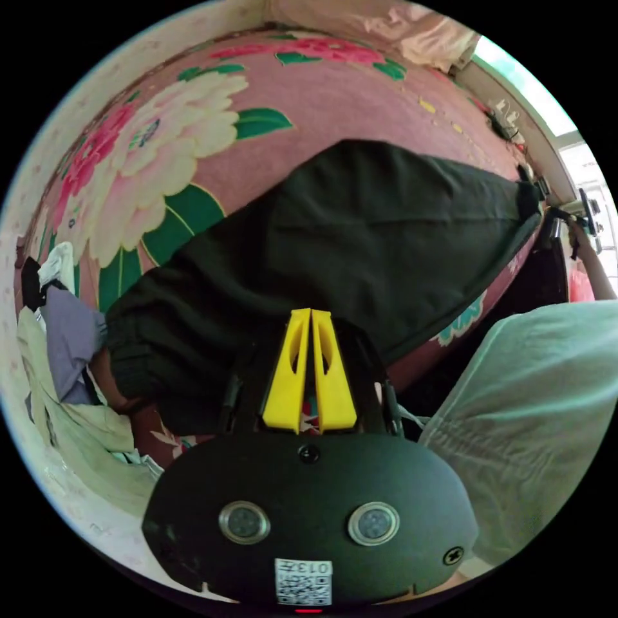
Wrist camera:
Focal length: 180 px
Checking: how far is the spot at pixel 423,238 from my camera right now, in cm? 18.2 centimetres
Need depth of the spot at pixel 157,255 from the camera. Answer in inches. 6.6 inches
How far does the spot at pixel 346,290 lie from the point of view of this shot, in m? 0.174 metres
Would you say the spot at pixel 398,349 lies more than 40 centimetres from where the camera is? no
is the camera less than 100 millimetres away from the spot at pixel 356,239 no
